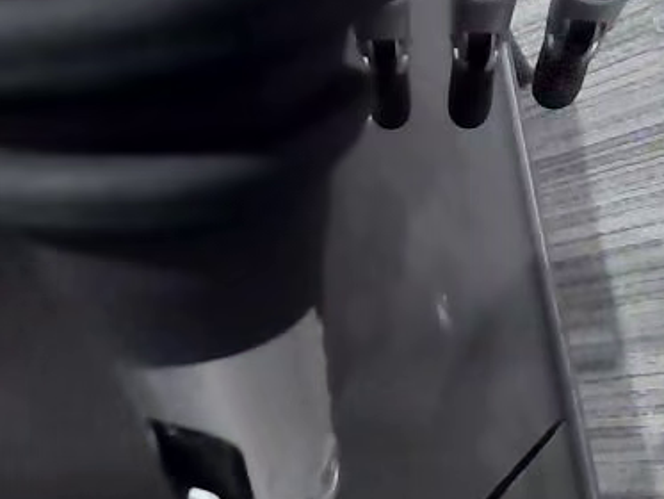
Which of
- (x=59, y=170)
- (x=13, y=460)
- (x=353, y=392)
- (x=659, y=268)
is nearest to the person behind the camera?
(x=59, y=170)

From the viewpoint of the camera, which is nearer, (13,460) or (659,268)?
(13,460)

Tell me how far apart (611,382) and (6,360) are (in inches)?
22.92

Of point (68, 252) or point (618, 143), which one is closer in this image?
point (68, 252)

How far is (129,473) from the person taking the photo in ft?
0.309

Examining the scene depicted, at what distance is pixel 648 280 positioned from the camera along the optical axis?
52.2 centimetres

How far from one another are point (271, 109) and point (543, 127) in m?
0.596

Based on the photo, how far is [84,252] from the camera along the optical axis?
0.198 feet

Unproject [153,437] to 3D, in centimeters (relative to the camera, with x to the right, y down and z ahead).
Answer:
(-2.8, 2.9, 8.7)

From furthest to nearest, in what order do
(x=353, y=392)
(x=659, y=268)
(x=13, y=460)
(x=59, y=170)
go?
(x=659, y=268)
(x=353, y=392)
(x=13, y=460)
(x=59, y=170)

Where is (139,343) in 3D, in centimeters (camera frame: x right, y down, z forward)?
(-2.4, 1.2, 6.9)

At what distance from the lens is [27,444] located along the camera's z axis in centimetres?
8.8

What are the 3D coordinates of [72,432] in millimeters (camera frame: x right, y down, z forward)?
(-41, 29, 90)

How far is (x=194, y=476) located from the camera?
3.34 inches

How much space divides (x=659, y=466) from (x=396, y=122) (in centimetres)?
54.2

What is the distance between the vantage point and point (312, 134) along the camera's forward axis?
0.210 ft

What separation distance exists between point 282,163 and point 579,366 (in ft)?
1.924

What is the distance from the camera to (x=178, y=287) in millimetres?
63

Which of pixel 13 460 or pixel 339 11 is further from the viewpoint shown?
pixel 13 460

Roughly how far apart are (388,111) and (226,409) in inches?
3.77

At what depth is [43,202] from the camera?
57 mm

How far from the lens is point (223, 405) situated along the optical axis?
7.6 cm
